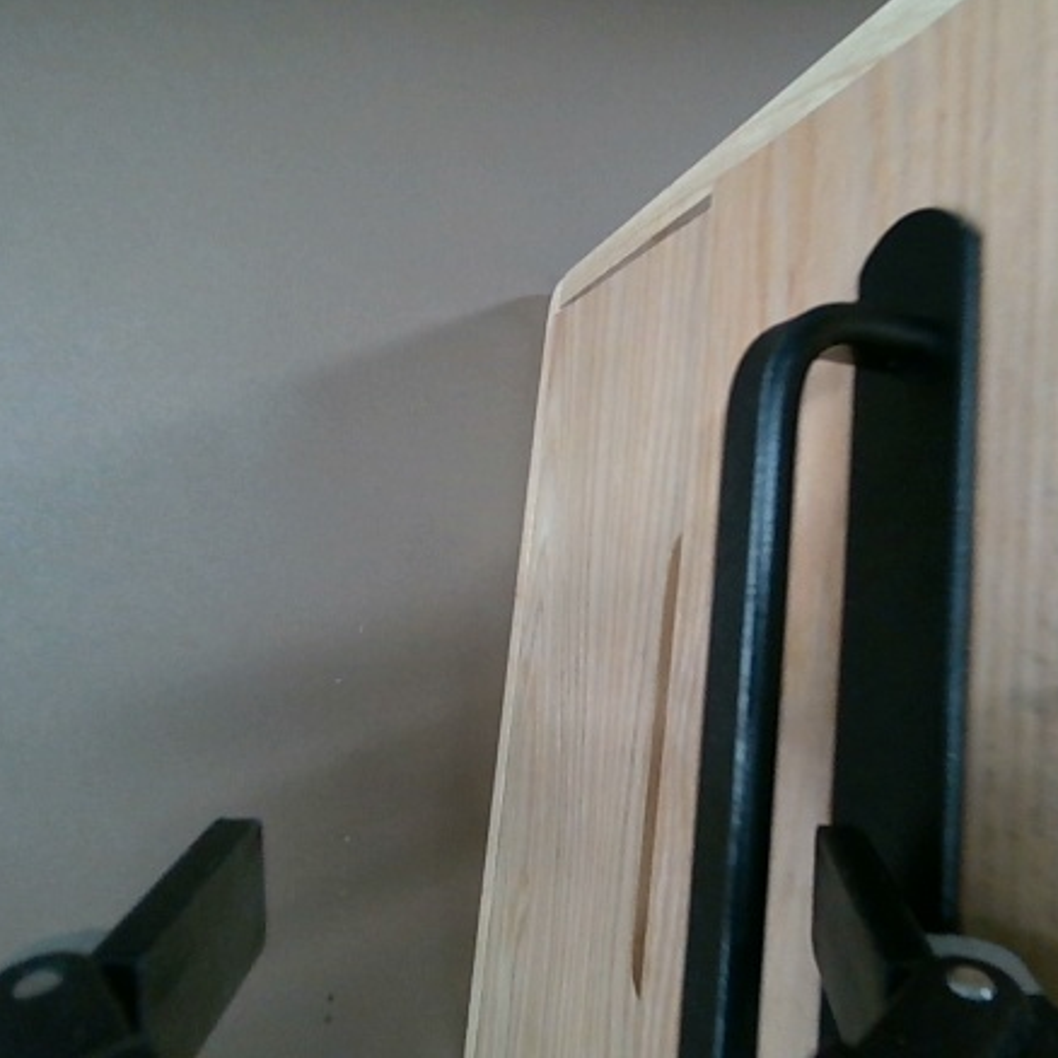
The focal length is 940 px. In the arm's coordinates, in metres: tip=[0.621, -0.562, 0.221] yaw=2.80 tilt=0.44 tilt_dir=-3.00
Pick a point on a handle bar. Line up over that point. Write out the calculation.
Handle bar: at (752, 626)
Where the gripper would land: (350, 644)
Gap right in the image ~ 0.020 m
Gap up in the image ~ 0.031 m
Image right, in the arm's axes = (cos(yaw), sin(yaw)) = (cos(2.80), sin(2.80)) = (-0.942, 0.335)
Image up, in the arm's axes = (-sin(yaw), cos(yaw)) = (-0.335, -0.942)
Move = gap right * image right + gap up * image up = 0.020 * (-0.942, 0.335) + 0.031 * (-0.335, -0.942) = (-0.029, -0.023) m
Target = tip + move = (0.621, -0.562) + (-0.029, -0.023) = (0.592, -0.585) m
Distance to move = sqrt((-0.029)**2 + (-0.023)**2) = 0.037 m
Lined up to begin with (within 0.02 m)? 0.037 >= 0.02, so no
